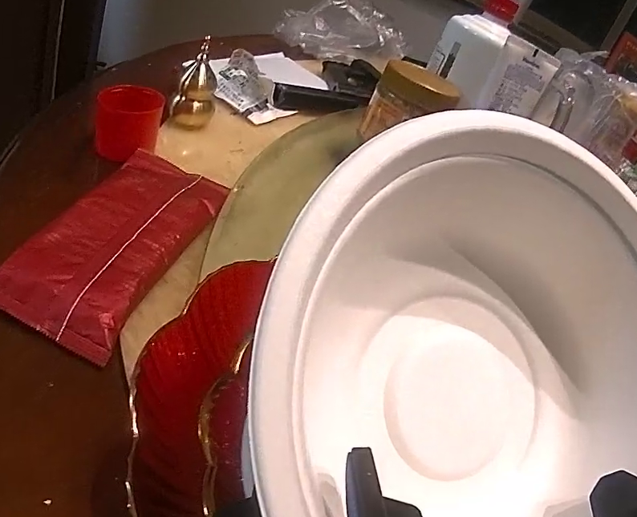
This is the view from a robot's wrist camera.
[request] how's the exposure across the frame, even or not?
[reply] Uneven, bright at lower right
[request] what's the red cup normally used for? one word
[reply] Drinking
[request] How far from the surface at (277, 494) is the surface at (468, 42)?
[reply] 420 mm
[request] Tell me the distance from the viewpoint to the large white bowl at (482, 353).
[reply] 159 mm
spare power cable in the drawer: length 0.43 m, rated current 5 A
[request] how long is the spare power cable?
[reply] The spare power cable is 0.43 m long.
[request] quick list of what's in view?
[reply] A white bowl, a red scalloped dish with gold edging, a greenish plate, a red packet, a red cup, a gold ornament, a jar with a gold lid, a white bottle and some clear plastic on a wooden table.
